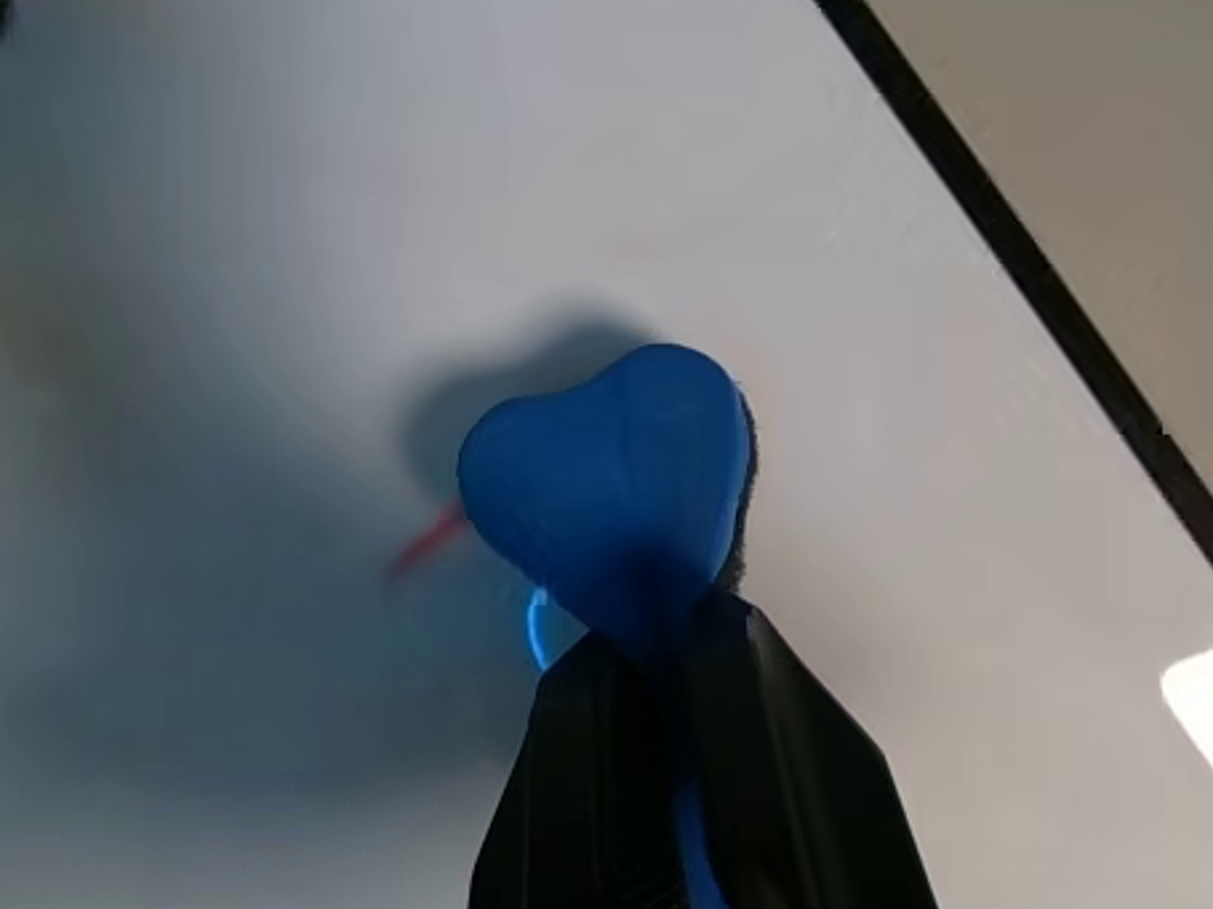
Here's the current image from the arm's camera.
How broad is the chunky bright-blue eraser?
The chunky bright-blue eraser measures 3.2 cm across.
